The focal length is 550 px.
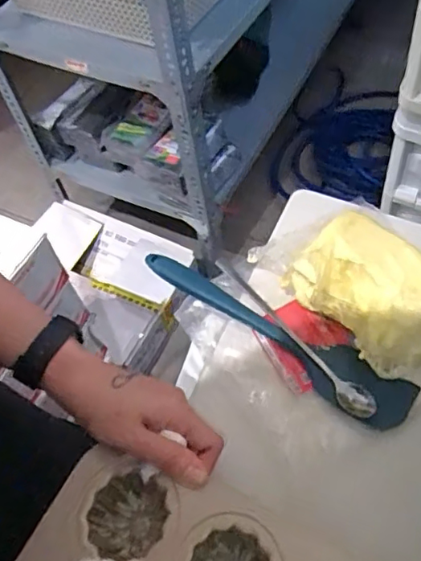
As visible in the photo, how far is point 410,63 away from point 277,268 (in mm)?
261

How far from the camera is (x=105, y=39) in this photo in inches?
39.05

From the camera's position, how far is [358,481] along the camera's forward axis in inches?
16.83

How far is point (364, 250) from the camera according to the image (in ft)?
1.53

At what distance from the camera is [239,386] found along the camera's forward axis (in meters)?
0.49

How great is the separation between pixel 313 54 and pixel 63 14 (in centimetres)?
98.8

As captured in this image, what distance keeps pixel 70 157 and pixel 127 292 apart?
0.36 meters

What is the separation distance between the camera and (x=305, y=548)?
38.5cm

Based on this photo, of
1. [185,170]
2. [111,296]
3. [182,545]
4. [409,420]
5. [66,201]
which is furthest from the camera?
[66,201]

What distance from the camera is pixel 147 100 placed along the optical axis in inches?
48.92

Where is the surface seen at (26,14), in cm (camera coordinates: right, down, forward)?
(-35.6, -51.4, 104.2)

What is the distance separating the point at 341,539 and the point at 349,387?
108mm

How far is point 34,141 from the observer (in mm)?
1337

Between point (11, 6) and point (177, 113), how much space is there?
40.5 cm

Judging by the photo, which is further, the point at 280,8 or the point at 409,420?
the point at 280,8

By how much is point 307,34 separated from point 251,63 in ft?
1.59

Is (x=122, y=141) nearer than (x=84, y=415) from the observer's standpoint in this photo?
No

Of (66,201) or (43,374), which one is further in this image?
(66,201)

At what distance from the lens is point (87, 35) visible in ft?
3.30

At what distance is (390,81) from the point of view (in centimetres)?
177.6

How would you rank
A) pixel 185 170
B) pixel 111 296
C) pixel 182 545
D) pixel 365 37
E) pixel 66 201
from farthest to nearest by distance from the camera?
pixel 365 37 > pixel 66 201 > pixel 111 296 > pixel 185 170 > pixel 182 545

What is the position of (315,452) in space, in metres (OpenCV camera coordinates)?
(0.081, 0.130, 0.440)

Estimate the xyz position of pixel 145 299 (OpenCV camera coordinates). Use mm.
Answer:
(-145, 39, 1273)
